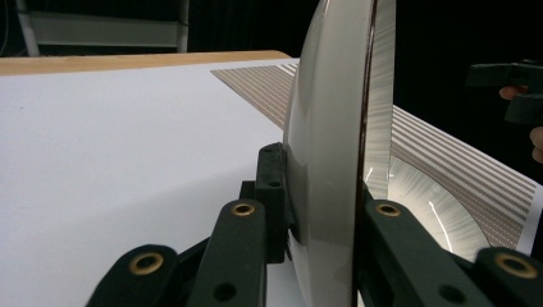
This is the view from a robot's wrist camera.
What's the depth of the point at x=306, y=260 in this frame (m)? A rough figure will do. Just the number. 0.08
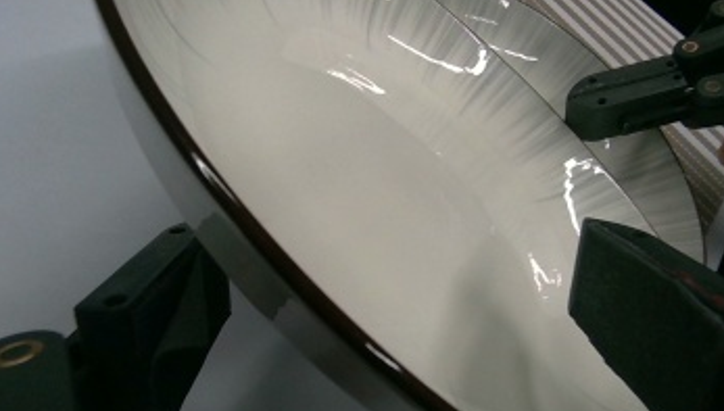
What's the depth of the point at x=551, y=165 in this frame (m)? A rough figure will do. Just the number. 0.20
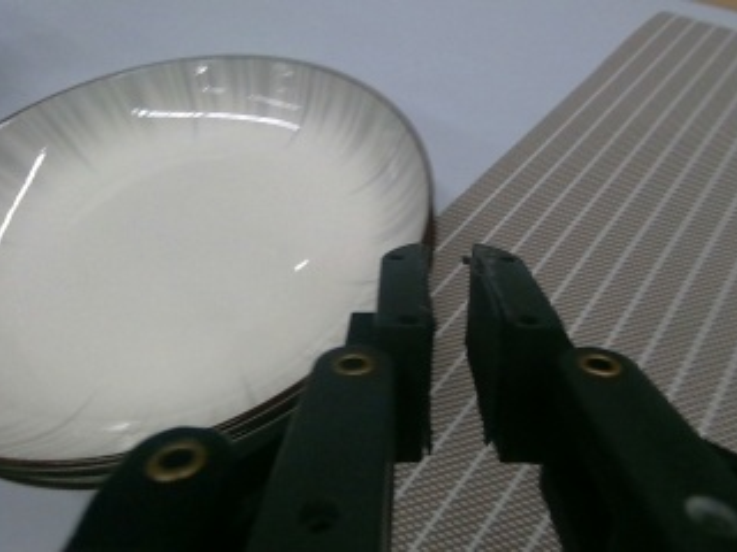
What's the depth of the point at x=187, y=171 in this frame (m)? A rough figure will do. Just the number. 0.24
